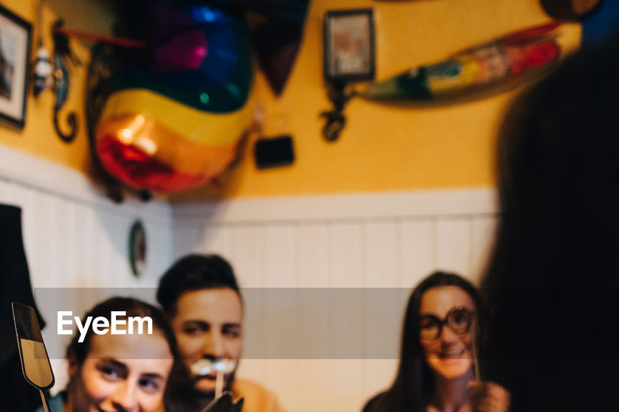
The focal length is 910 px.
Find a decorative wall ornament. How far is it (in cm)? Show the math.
Pixel: (457, 73)
Edge pixels: (321, 113), (558, 44)
Size in pixels = √((558 − 321)² + (113 − 44)²) = 247 px
Physical size ≈ 59.7 cm
Depth = focal length × physical size ÷ size in pixels = 910 × 59.7 ÷ 247 = 219.9 cm
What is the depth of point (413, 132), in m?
2.298
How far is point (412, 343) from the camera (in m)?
1.839
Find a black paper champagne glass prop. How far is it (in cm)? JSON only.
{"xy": [42, 382], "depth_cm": 92.5}
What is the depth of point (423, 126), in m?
2.290
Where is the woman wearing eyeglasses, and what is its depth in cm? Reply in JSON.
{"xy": [425, 410], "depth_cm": 181.8}
